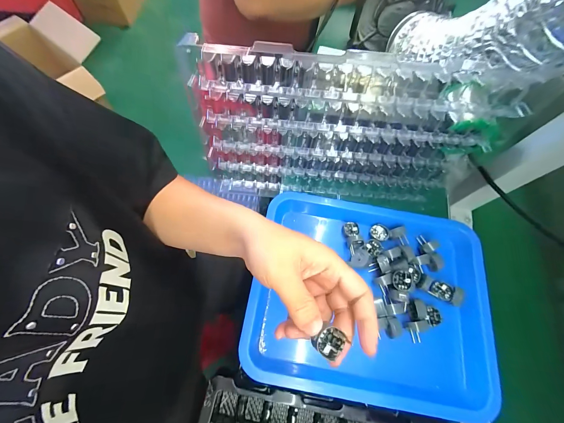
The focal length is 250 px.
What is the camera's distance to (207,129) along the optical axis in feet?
1.098

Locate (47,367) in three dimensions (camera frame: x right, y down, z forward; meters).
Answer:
(-0.192, 0.127, 0.204)

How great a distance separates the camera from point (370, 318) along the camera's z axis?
0.682 feet

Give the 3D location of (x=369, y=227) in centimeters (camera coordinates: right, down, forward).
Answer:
(14.6, 2.7, 41.7)

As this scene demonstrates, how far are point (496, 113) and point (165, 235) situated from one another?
41.4 centimetres

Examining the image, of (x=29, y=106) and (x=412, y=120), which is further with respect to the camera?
(x=412, y=120)

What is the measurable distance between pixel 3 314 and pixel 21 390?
7.6 centimetres

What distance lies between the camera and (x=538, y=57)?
0.248 m

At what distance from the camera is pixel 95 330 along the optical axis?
229 mm

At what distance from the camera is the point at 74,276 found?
0.204 m

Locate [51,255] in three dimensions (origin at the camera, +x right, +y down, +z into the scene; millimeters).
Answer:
(-170, 32, 185)

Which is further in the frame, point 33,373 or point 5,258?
point 33,373

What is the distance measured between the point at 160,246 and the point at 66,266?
0.151 metres

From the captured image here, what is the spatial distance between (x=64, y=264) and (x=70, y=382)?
121 millimetres

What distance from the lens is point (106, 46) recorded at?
1637mm

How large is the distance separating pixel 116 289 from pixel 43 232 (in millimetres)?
91

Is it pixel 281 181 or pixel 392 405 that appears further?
pixel 281 181

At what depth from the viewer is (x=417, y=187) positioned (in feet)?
1.309

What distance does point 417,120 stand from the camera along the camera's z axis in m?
0.304

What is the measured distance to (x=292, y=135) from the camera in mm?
335

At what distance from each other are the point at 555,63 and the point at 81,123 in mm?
459

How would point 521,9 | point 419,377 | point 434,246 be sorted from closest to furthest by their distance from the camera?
point 521,9 < point 419,377 < point 434,246

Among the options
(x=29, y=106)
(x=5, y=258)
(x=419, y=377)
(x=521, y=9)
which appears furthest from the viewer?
(x=419, y=377)
